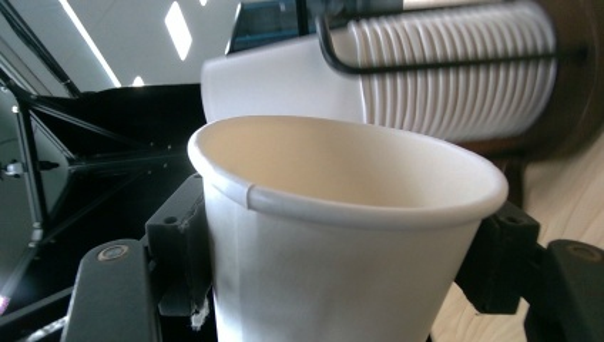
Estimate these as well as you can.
Hey, which is nearer the camera, the cup at (335, 235) or pixel (487, 151)?
The cup at (335, 235).
How far is pixel (352, 83) from where the picture was taken?
0.160 m.
The cup at (335, 235) to pixel (352, 83), how far?
0.126 m.
Along the viewing direction, how far away is pixel (116, 171)?
1.585 m.
Depth estimate for pixel (215, 37), please.
2.810 m.
